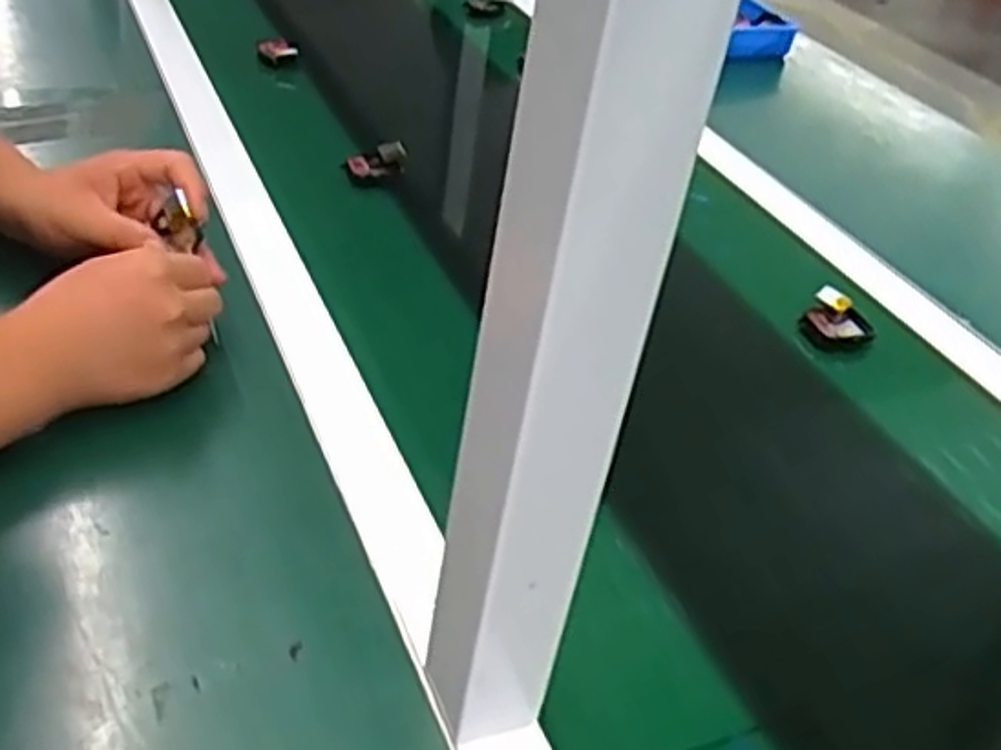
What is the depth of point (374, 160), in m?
0.840
